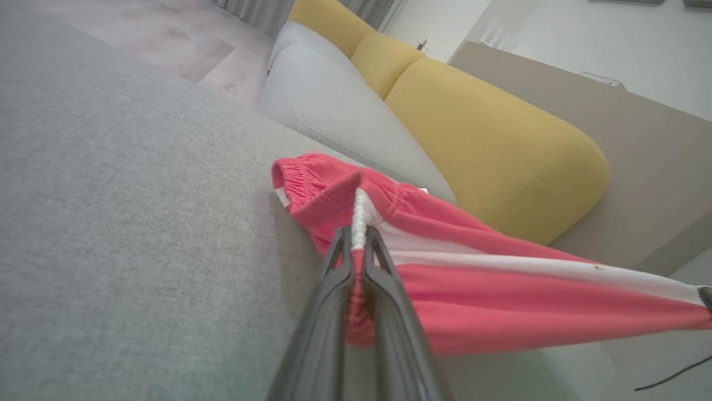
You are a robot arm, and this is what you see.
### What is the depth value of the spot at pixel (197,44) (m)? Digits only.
1.526

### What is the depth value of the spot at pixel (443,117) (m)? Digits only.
1.073

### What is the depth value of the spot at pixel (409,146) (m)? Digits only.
0.855

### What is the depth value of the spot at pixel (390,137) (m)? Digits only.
0.758

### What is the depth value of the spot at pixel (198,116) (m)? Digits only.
0.257

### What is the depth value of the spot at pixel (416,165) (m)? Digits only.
0.739

